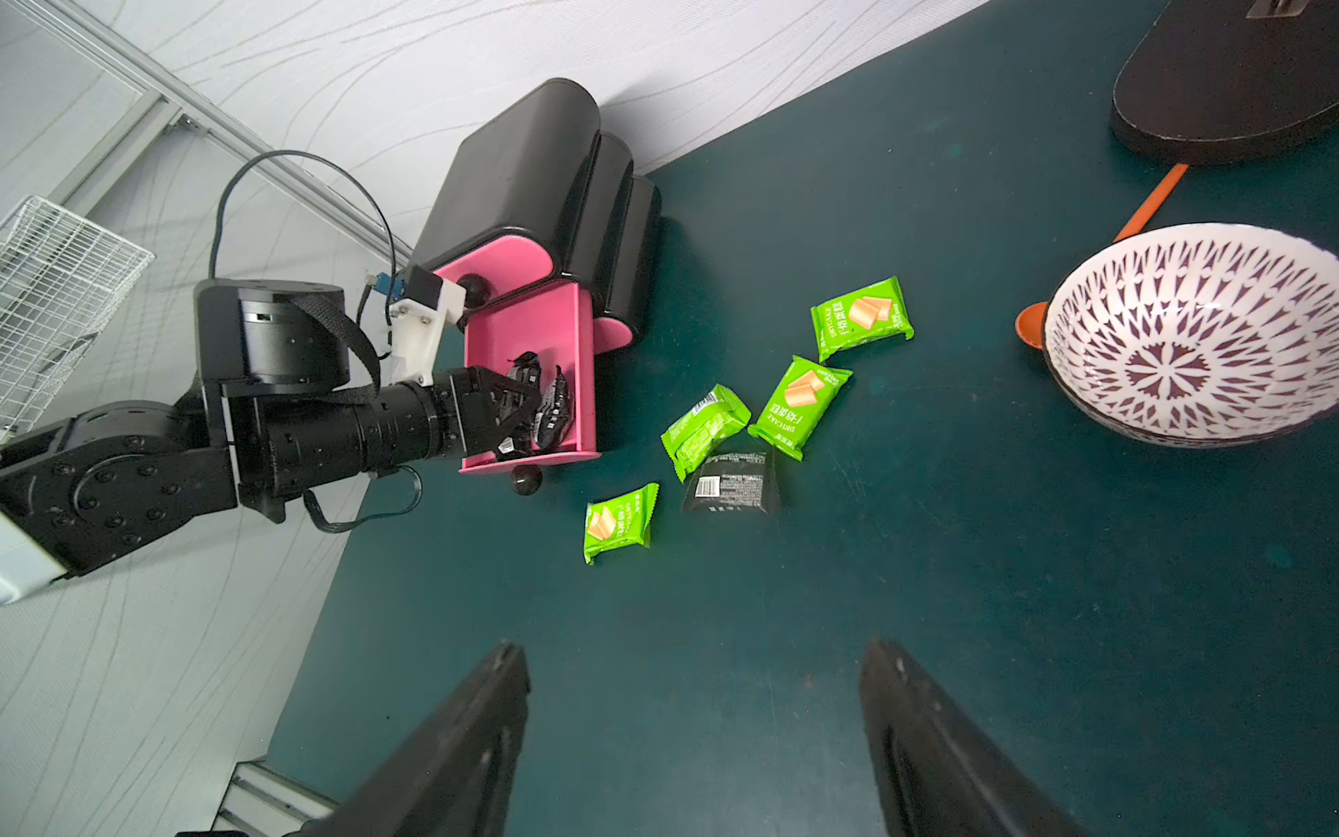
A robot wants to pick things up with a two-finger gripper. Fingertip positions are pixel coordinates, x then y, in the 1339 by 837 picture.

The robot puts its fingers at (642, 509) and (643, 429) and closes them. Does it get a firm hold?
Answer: No

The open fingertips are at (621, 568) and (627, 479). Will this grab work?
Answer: Yes

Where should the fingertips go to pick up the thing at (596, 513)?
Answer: [[620, 558], [623, 490]]

